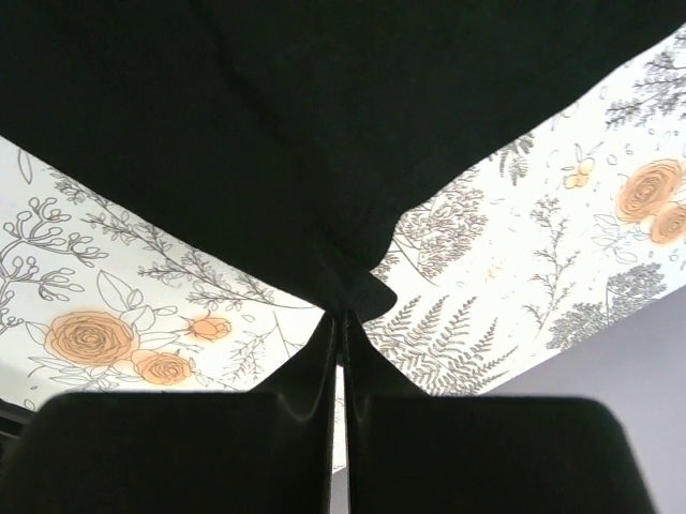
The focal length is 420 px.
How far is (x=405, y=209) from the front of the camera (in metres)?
0.200

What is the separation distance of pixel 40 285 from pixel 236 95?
0.121 metres

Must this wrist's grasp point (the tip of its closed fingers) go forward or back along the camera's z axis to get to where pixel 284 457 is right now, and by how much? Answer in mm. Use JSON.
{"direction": "back", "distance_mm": 105}

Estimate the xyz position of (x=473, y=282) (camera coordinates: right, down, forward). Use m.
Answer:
(0.075, 0.012, 0.244)

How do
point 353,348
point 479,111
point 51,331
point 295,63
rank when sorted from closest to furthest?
point 353,348, point 295,63, point 479,111, point 51,331

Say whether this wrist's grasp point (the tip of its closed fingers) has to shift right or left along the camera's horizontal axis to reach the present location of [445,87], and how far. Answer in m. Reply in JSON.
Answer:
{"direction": "right", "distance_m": 0.042}

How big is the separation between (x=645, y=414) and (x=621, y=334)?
58 millimetres

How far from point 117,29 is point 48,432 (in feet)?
0.462

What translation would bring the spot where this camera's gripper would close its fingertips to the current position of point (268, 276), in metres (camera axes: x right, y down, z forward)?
(-0.035, -0.012, 0.055)

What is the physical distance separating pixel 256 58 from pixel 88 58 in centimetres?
5.4

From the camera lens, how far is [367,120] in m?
0.169

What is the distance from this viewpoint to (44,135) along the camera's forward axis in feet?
0.479

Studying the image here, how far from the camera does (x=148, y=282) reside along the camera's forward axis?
7.63 inches

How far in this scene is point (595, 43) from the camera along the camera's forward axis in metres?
0.170

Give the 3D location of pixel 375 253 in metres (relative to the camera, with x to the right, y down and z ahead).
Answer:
(0.016, -0.004, 0.212)

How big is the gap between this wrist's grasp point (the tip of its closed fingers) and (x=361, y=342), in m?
0.040

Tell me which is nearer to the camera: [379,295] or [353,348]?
[353,348]

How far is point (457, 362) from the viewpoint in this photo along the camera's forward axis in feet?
0.953

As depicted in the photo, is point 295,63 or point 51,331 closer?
point 295,63

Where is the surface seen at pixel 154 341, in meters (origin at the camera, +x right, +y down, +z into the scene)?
(-0.098, 0.041, 0.217)

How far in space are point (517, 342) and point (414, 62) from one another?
0.209 meters

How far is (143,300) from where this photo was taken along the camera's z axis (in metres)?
0.200

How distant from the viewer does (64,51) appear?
0.436 feet

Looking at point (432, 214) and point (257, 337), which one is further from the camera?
point (257, 337)

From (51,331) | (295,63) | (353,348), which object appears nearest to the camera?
(353,348)

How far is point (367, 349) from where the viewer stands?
0.104m

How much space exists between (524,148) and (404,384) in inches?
6.01
